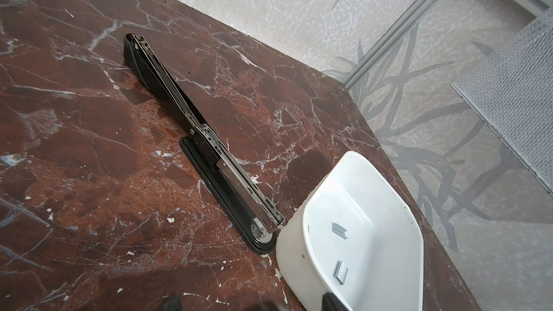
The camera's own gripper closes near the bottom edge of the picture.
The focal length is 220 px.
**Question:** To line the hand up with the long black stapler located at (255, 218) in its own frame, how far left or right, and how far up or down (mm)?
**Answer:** Right: 7 millimeters, down: 57 millimeters

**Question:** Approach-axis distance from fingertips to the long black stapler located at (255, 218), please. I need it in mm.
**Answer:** 144 millimeters

